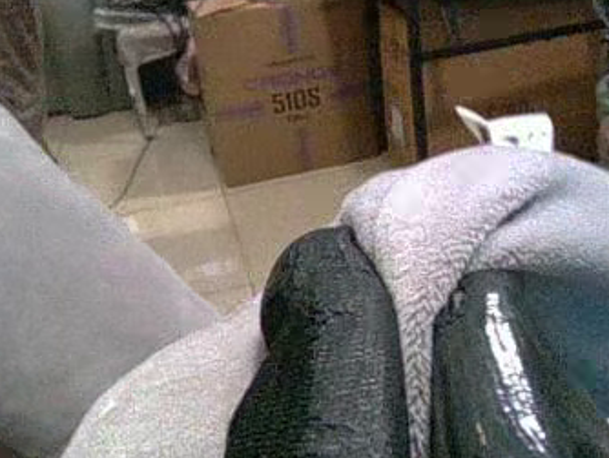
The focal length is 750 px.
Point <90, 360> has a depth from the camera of 21.2 inches.
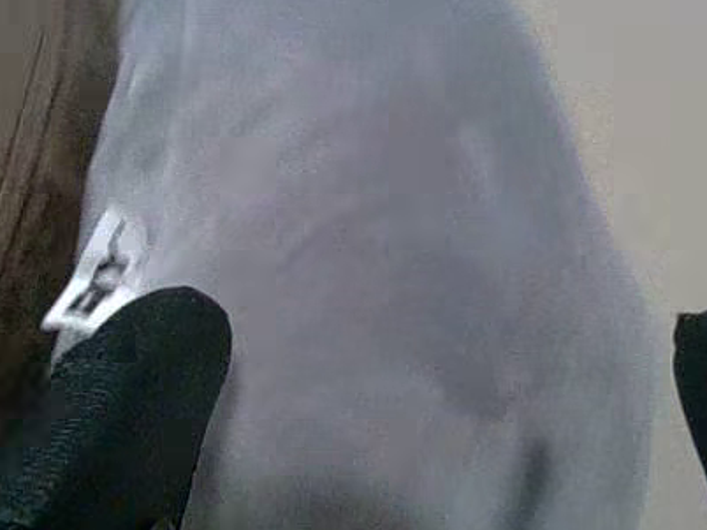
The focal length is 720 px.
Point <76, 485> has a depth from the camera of 2.5 inches.
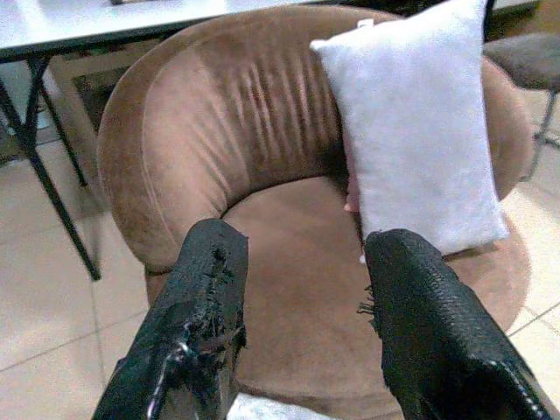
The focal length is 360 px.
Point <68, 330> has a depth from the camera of 39.9 inches.
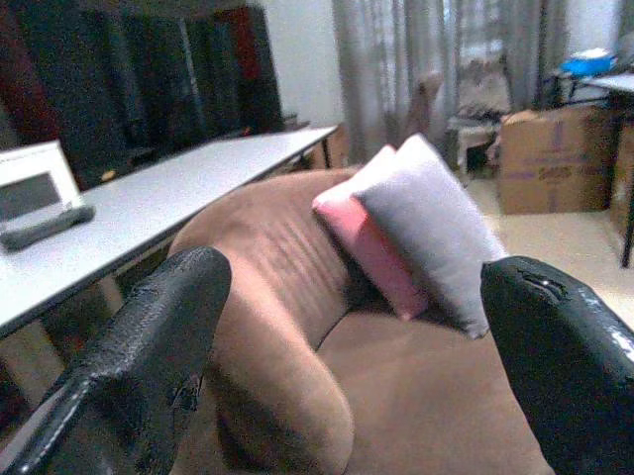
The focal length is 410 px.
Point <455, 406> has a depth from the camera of 26.7 inches.
